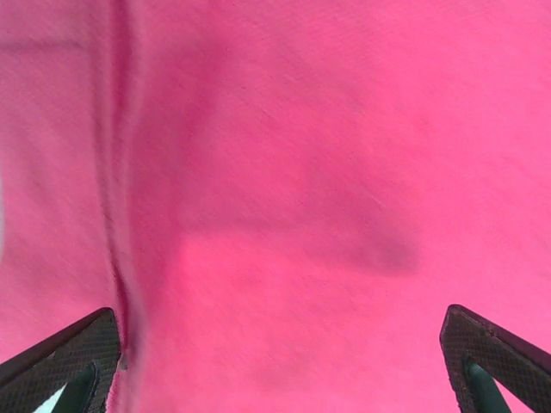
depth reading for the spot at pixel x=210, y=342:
142 millimetres
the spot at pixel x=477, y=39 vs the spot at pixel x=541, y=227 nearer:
The spot at pixel x=477, y=39
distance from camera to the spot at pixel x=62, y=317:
132 millimetres
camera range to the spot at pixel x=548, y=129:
123 millimetres
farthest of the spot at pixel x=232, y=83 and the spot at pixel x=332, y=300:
The spot at pixel x=332, y=300
